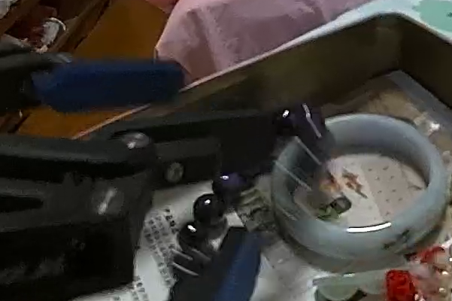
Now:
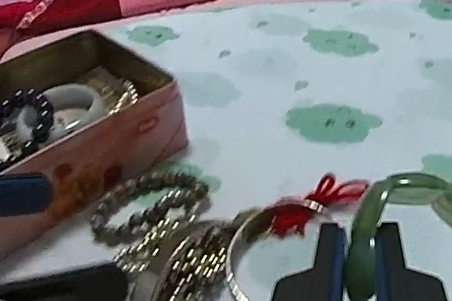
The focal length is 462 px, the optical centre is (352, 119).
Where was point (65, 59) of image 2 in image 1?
[346, 59]
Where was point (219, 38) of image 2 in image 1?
out of view
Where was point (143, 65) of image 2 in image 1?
out of view
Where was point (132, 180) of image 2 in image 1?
out of view
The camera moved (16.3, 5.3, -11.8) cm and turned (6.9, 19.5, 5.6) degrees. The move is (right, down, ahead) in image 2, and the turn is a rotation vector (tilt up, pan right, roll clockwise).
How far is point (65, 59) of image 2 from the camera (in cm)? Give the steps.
Same point in image 1: (346, 59)
Lens distortion: too large to triangulate
Estimated depth ≈ 33.6 cm
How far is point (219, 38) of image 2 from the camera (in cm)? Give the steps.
Same point in image 1: out of view, so can't triangulate
Estimated depth ≈ 42.6 cm
